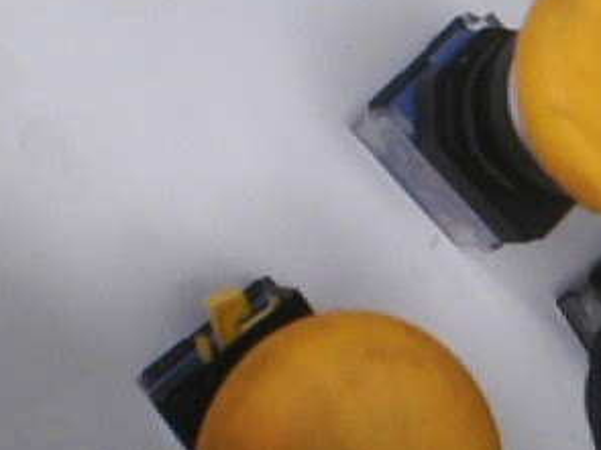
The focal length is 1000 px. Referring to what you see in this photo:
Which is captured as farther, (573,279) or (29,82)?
(573,279)

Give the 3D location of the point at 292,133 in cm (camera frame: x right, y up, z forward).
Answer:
(-0.2, 1.8, 19.9)

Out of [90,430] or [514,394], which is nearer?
[90,430]

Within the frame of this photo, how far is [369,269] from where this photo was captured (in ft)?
0.663

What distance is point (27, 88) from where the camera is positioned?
0.615 feet

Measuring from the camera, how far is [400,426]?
0.123 meters

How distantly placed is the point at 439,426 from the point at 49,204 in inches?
3.70

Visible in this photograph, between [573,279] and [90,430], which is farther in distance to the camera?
[573,279]

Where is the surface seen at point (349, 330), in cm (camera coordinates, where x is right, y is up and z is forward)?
(0.6, -1.3, 12.4)

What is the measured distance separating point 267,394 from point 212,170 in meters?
0.082

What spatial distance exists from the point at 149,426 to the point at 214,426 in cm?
7.2

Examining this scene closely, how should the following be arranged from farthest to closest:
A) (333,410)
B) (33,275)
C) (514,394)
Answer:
(514,394)
(33,275)
(333,410)

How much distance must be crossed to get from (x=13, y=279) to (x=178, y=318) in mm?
32

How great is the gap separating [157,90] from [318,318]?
0.083m

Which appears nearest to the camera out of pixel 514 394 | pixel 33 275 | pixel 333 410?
pixel 333 410

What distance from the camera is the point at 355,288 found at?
0.201 meters

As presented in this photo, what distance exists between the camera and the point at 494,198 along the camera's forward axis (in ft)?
0.572

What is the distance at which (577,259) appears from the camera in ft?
0.697

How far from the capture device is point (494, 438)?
0.128 meters

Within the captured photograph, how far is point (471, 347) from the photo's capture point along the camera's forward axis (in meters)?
0.206

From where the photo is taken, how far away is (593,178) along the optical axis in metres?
0.134

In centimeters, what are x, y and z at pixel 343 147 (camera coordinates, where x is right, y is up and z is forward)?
(0.9, 1.6, 20.2)

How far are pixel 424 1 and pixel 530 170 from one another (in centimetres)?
6.6
